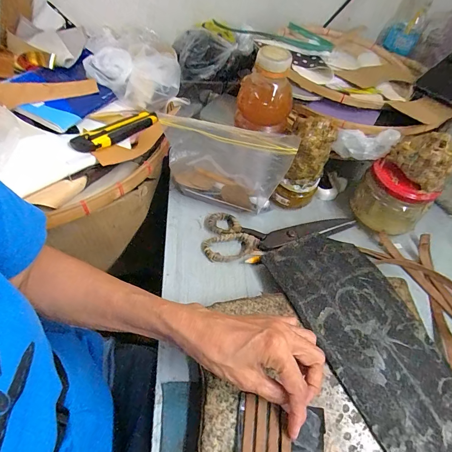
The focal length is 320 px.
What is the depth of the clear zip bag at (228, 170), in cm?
43.8
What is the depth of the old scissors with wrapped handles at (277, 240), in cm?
45.6
